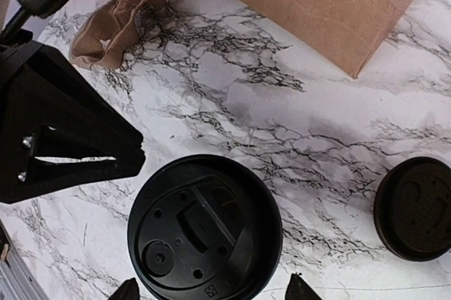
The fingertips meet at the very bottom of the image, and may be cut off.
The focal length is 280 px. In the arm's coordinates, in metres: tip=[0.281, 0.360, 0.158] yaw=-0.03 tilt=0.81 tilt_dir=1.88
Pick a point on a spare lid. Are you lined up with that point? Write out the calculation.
Spare lid: pixel (421, 208)
Spot straight below the gripper: (233, 281)
Offset right in the picture ≈ 0.134 m
Offset up in the picture ≈ 0.030 m
Picture right, in the arm's axes = (cos(yaw), sin(yaw)) = (cos(-0.03), sin(-0.03)) = (1.000, -0.030)
Picture up, in the arm's axes = (-sin(yaw), cos(yaw)) = (0.030, 1.000)
Move = offset right · picture right + offset up · picture up = 0.134 · (1.000, -0.030) + 0.030 · (0.030, 1.000) = (0.135, 0.026) m
Target = tip + move = (0.281, 0.360) + (0.135, 0.026) = (0.416, 0.386) m
Length of the move = √(0.135² + 0.026²) = 0.137 m
Lined up (within 0.02 m)? 0.137 ≥ 0.02, so no
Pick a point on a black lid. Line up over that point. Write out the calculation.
Black lid: pixel (204, 232)
Spot straight below the gripper: (233, 281)
Offset right in the picture ≈ -0.014 m
Offset up in the picture ≈ 0.025 m
Picture right, in the arm's axes = (cos(yaw), sin(yaw)) = (cos(-0.03), sin(-0.03)) = (1.000, -0.030)
Picture up, in the arm's axes = (-sin(yaw), cos(yaw)) = (0.030, 1.000)
Move = offset right · picture right + offset up · picture up = -0.014 · (1.000, -0.030) + 0.025 · (0.030, 1.000) = (-0.013, 0.025) m
Target = tip + move = (0.281, 0.360) + (-0.013, 0.025) = (0.268, 0.385) m
Length of the move = √((-0.013)² + 0.025²) = 0.028 m
Lined up to begin with (within 0.02 m)? 0.028 ≥ 0.02, so no
